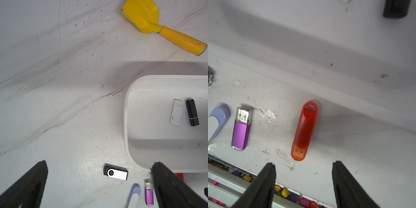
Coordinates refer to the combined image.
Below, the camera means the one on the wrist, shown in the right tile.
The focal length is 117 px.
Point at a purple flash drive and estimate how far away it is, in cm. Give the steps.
Location: (241, 129)
Opposite edges: (238, 150), (245, 105)
Span in the image = sqrt((245 - 238)**2 + (150 - 105)**2) = 46 px
True span ~ 5.3 cm
Distance = focal length * true span / span in the image = 117 * 5.3 / 46 = 13.5 cm
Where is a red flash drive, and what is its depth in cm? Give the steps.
Location: (305, 131)
Opposite edges: (296, 160), (312, 101)
Span in the image = sqrt((312 - 296)**2 + (160 - 101)**2) = 61 px
True span ~ 6.5 cm
Distance = focal length * true span / span in the image = 117 * 6.5 / 61 = 12.5 cm
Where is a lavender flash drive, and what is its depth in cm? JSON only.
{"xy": [212, 126], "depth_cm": 13.8}
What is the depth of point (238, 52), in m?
0.125
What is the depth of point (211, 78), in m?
0.136
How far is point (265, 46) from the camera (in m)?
0.118
